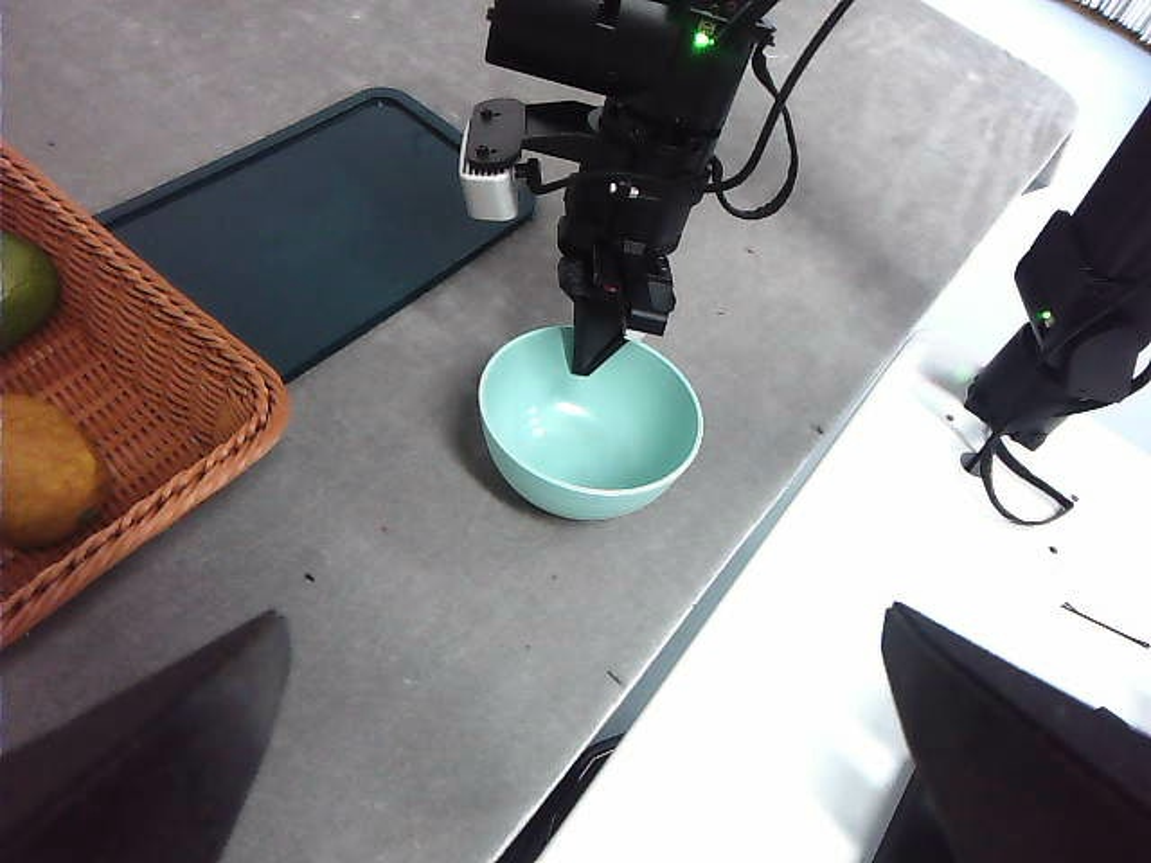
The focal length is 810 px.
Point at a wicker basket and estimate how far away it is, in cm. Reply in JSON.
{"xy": [164, 405], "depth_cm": 42.2}
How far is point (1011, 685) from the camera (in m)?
0.09
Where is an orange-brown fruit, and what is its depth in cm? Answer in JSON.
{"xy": [42, 471], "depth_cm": 34.8}
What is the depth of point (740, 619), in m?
0.44
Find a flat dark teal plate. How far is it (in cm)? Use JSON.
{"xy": [322, 214], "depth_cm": 53.5}
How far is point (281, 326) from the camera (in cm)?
47.8
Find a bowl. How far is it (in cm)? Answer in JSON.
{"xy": [590, 423], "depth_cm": 48.3}
